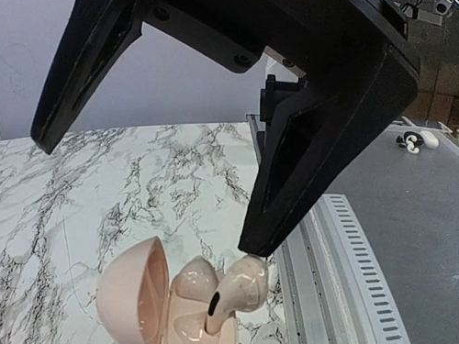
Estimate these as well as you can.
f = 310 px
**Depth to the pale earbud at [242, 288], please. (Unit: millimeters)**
81 millimeters

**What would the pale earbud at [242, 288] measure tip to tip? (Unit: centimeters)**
2.4 centimeters

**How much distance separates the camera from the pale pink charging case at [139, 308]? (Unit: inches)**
2.8 inches

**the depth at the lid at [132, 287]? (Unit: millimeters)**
75 millimeters

